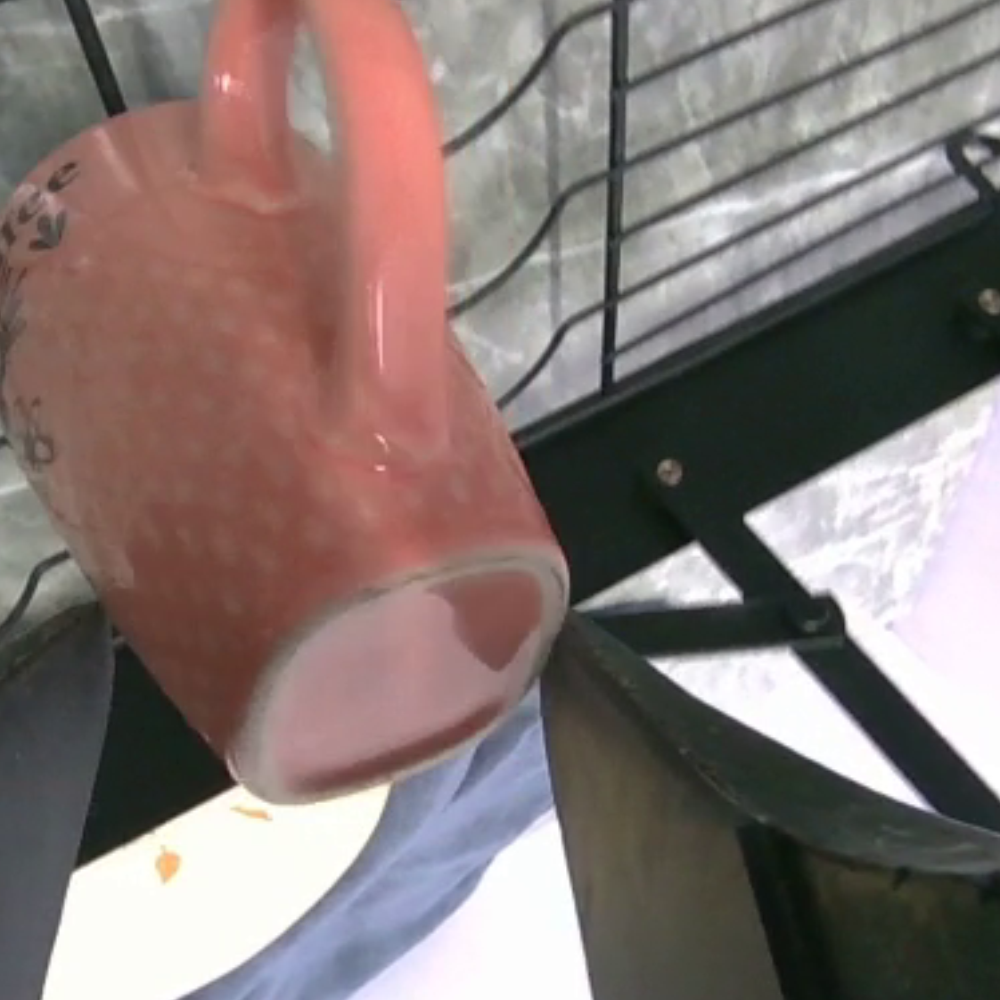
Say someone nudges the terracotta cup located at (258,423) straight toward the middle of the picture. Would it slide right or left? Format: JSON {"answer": "right"}
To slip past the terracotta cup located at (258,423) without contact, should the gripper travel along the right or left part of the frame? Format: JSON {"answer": "right"}
